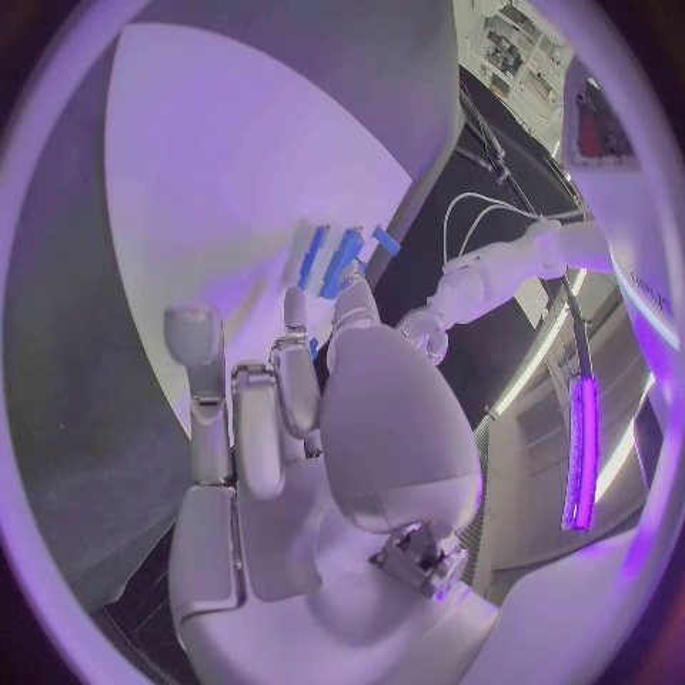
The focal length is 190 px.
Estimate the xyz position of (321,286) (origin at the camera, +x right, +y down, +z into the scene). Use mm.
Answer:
(-13, -43, 182)

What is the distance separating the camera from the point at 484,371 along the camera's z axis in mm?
931

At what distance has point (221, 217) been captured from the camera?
2.76 inches

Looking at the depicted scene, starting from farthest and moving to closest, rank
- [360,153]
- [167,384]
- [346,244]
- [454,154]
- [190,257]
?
1. [454,154]
2. [346,244]
3. [360,153]
4. [167,384]
5. [190,257]

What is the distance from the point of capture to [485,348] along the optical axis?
0.903m

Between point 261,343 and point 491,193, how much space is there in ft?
2.648

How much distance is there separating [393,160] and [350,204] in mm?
77

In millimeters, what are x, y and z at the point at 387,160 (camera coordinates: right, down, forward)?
(55, -152, 163)

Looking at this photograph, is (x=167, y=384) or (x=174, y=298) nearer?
(x=174, y=298)

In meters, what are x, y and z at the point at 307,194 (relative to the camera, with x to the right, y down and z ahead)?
(-0.018, -0.076, 0.109)

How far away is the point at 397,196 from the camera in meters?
0.263

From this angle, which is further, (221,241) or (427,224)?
(427,224)

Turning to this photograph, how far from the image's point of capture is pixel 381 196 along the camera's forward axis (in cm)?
21.2

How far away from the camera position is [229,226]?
0.076 m

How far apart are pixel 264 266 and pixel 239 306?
28mm

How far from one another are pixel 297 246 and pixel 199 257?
0.257 feet

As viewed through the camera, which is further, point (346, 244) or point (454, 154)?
point (454, 154)

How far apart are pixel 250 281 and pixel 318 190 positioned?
0.222ft

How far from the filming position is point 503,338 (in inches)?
33.57

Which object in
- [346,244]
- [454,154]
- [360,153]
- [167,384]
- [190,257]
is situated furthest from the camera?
[454,154]

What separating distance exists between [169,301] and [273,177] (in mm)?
69

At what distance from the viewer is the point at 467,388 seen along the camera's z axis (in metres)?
0.985

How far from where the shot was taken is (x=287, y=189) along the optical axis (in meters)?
0.093
